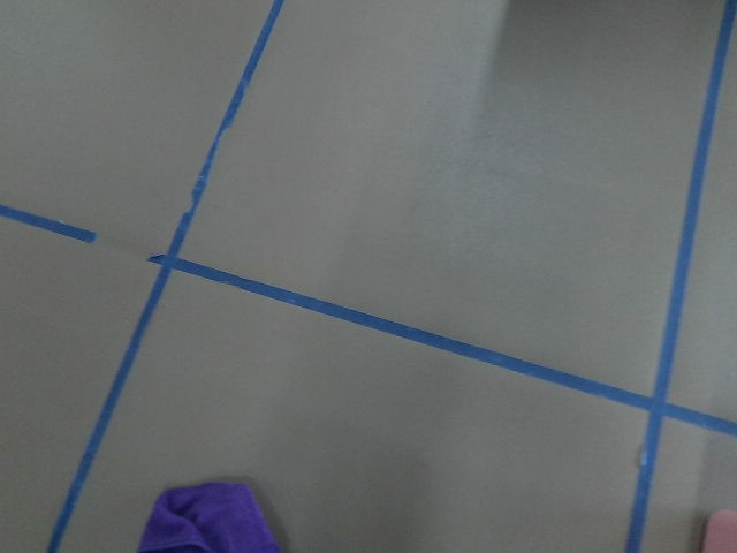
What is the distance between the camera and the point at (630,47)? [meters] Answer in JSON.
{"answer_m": 0.467}
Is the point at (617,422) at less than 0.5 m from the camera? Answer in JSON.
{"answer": true}
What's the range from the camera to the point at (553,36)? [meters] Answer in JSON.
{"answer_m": 0.475}
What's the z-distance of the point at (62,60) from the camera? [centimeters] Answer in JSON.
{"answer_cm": 50.6}
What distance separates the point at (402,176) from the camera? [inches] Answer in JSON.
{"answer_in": 17.8}
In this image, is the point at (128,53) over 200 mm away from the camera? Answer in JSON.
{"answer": true}
